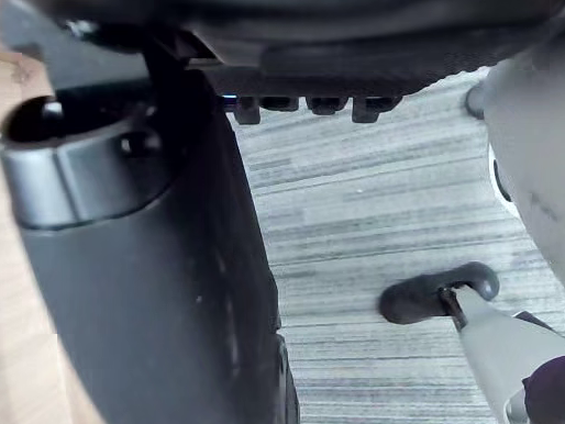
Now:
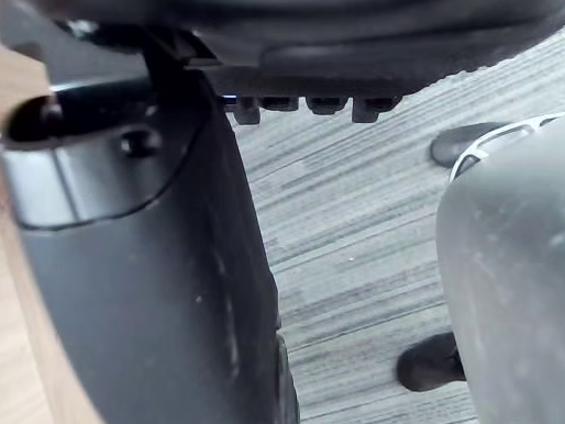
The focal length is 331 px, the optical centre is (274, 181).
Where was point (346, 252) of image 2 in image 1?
[356, 183]
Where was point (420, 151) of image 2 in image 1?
[455, 96]
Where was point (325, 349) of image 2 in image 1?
[315, 269]
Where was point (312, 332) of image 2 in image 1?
[305, 251]
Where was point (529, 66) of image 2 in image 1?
out of view
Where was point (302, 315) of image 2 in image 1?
[299, 234]
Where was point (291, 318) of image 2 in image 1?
[288, 235]
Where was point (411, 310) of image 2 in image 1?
[406, 248]
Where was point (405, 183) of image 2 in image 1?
[431, 126]
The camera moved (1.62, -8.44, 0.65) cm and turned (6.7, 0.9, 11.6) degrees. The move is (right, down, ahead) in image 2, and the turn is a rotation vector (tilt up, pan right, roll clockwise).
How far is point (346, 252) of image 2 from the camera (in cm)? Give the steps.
Same point in image 1: (356, 183)
Lens distortion: small
Without the rotation = (356, 183) rotated by (-6.7, -0.9, -11.6) degrees = (354, 205)
Parallax in y = 205 - 252 = -47 px
Pixels from centre = 205 - 181 = 24 px
Depth = (focal length · move down - pixels from centre · move ahead) / parallax = (331 · (-8.44) - 24 · 0.65) / (-47) = (-2793.64 - 15.6) / (-47) = -2809.24 / (-47) = 59.8 cm
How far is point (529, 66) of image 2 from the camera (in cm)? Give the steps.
Same point in image 1: out of view, so can't triangulate
Estimated depth ≈ 51.8 cm
